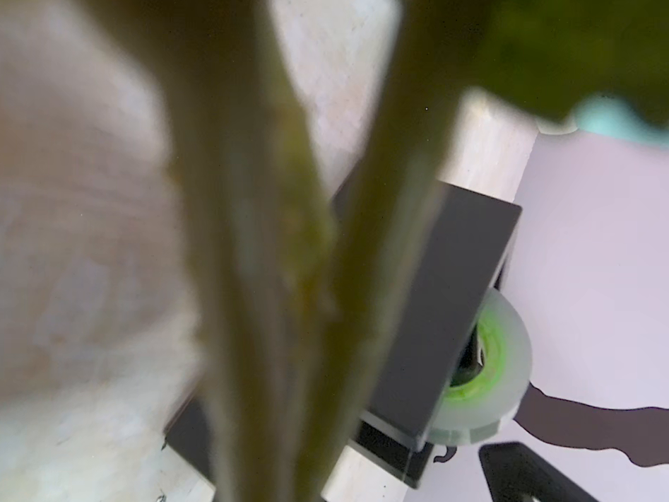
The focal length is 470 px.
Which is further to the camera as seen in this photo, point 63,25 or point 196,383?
point 196,383

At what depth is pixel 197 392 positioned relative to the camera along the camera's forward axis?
133mm

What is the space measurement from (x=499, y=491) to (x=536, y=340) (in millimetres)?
563

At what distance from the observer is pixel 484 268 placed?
0.512 feet

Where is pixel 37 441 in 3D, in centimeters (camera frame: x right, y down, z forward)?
(-5.9, 3.5, 8.9)

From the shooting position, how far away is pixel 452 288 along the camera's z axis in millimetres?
152

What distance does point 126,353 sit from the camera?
0.338ft

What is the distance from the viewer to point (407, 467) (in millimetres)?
151

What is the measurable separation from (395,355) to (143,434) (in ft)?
0.228

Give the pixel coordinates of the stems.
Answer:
(256,305)

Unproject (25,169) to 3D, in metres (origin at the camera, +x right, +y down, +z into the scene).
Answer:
(-0.048, -0.012, 0.067)

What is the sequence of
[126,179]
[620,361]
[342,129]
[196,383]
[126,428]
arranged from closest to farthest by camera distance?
[126,179] < [126,428] < [196,383] < [342,129] < [620,361]

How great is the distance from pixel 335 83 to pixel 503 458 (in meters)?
0.114

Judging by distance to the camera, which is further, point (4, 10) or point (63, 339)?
point (63, 339)

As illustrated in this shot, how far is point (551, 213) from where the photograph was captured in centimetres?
68.5

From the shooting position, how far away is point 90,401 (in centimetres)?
9.8

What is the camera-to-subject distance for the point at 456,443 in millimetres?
147

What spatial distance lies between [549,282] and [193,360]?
0.635 meters
